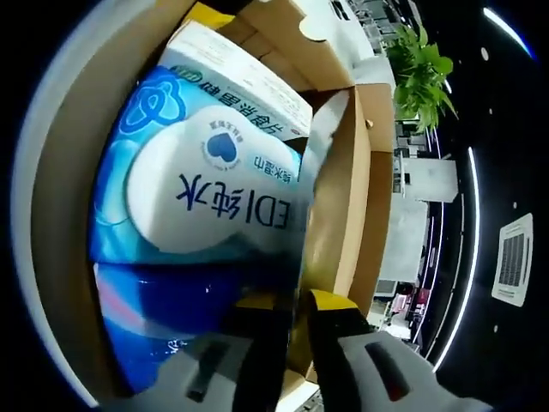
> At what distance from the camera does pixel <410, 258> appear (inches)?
31.3 in.
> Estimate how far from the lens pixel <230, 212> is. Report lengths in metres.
0.085 m.
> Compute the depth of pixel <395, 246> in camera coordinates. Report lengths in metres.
0.838 m.
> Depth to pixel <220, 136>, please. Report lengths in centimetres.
7.6 cm.
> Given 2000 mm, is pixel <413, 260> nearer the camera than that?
Yes.
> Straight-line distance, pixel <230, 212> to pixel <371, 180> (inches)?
10.0 in.
